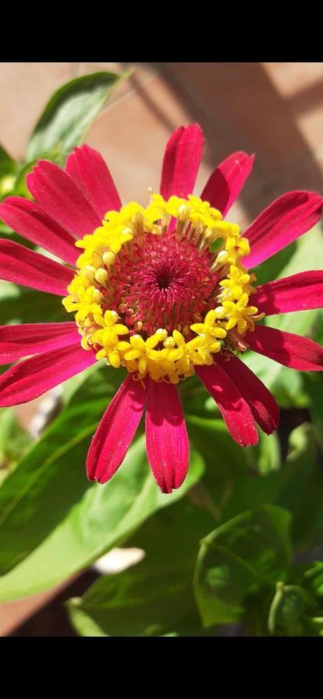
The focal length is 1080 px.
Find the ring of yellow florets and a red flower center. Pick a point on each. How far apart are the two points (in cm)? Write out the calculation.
Ring of yellow florets: pixel (162, 343), depth ≈ 17.9 cm
Red flower center: pixel (161, 284), depth ≈ 18.1 cm
Difference in the image plane ≈ 1.0 cm
Depth difference = 18.1 - 17.9 = 0.2 cm
Total distance = √(difference in the image plane² + depth difference²) = √(1.0² + 0.2²) = 1.0 cm
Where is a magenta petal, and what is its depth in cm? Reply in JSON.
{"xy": [166, 436], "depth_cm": 17.3}
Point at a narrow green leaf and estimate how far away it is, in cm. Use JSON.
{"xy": [241, 562], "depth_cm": 19.7}
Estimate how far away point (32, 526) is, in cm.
19.3
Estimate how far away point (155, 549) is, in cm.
21.9
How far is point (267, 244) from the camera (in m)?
0.185
